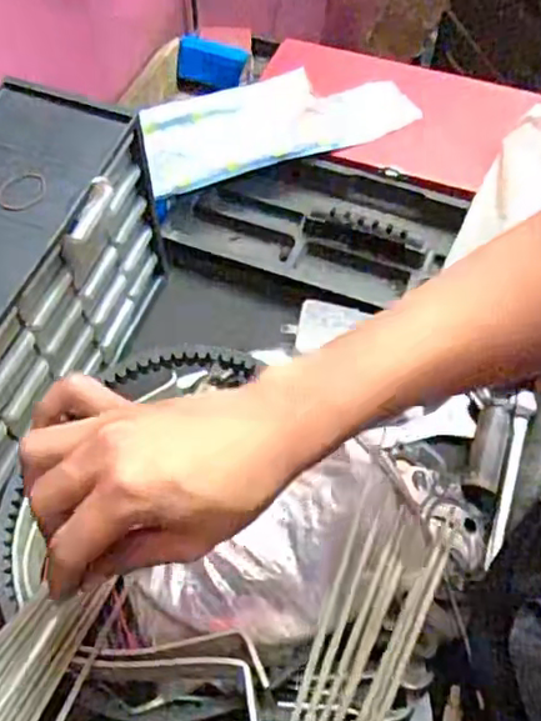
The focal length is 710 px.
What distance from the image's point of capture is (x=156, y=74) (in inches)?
30.85

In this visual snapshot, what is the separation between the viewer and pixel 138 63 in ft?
2.676

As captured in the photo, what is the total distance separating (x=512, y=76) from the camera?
1248mm

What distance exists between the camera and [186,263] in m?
0.682

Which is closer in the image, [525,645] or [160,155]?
[525,645]

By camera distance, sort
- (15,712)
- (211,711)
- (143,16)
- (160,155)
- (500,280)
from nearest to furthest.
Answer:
(500,280), (15,712), (211,711), (160,155), (143,16)

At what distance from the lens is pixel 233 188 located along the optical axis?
2.404ft

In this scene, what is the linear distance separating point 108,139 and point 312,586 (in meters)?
0.355

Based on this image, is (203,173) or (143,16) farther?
(143,16)

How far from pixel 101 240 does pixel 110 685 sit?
324 mm

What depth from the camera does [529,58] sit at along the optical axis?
1.222 m

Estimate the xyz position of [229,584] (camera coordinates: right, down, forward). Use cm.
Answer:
(-2.9, 15.0, 48.7)

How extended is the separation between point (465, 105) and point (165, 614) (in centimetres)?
60.9

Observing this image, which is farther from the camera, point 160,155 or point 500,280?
point 160,155

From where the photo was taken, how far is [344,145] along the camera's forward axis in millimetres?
747

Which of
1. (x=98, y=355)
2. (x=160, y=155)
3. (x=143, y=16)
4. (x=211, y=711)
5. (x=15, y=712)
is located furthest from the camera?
(x=143, y=16)

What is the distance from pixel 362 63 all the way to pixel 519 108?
189 mm

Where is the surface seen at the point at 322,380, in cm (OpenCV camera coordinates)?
(2.6, 1.0, 36.9)

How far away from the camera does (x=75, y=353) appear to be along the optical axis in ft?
1.857

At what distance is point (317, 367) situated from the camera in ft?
1.228

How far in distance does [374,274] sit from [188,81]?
0.349 m

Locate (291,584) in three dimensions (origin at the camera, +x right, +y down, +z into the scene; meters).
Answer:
(0.013, 0.151, 0.493)

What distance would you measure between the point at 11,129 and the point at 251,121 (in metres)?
0.288
